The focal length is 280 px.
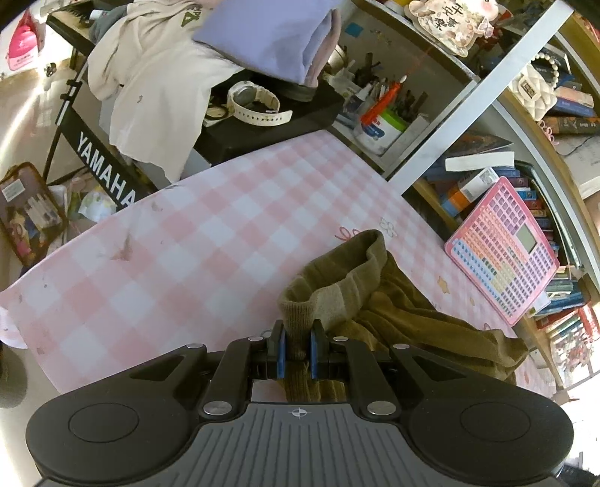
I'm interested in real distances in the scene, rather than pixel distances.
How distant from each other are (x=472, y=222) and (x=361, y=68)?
1.559 feet

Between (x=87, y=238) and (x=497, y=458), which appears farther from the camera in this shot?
(x=87, y=238)

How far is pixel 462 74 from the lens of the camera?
442 mm

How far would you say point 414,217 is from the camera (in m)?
0.52

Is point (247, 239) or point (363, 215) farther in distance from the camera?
point (363, 215)

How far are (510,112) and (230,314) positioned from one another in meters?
0.66

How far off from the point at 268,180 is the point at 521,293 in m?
0.62

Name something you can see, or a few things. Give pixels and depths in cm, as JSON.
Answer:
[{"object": "pink button board", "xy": [503, 251], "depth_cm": 49.5}, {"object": "white watch", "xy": [259, 102], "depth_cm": 37.5}, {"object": "pink-checked tablecloth", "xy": [168, 244], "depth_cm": 21.3}, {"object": "folded lilac garment", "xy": [270, 33], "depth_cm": 29.6}, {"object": "cream garment", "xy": [149, 75], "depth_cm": 28.2}, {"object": "Yamaha keyboard", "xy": [101, 165], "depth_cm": 66.0}]

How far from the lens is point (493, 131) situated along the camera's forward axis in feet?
1.85

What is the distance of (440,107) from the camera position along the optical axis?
1.863 feet

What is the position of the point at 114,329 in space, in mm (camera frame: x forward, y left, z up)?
(153, 125, -47)

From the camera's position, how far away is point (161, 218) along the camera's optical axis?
0.725 ft

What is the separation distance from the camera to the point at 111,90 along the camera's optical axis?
0.33 metres

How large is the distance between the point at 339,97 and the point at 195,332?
530 mm

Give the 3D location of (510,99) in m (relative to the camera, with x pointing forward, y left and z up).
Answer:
(0.357, -0.401, 0.304)

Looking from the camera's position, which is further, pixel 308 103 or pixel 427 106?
pixel 427 106

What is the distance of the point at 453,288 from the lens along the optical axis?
45.4cm

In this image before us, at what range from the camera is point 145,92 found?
0.943 feet
